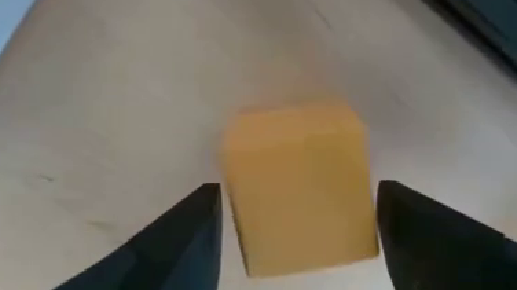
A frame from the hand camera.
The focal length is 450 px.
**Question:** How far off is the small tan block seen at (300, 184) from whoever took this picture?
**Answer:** 9.8 centimetres

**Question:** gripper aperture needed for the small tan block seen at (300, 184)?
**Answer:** 3.1 centimetres

